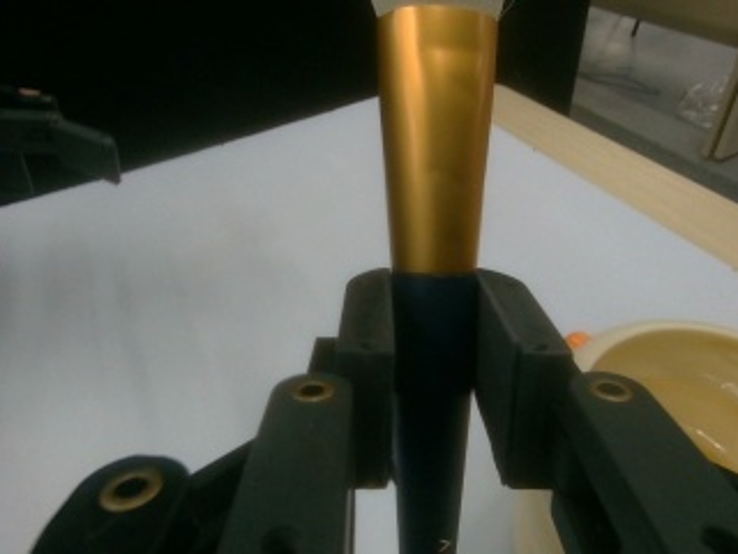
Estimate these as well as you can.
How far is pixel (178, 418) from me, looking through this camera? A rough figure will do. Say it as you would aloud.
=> Twenty-nine centimetres
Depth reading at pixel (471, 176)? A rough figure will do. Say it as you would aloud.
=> Eight centimetres
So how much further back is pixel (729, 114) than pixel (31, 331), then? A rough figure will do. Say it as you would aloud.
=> One hundred fourteen centimetres
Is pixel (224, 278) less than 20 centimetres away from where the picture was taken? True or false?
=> False
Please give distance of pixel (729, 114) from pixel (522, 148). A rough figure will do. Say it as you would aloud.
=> One hundred forty-six centimetres
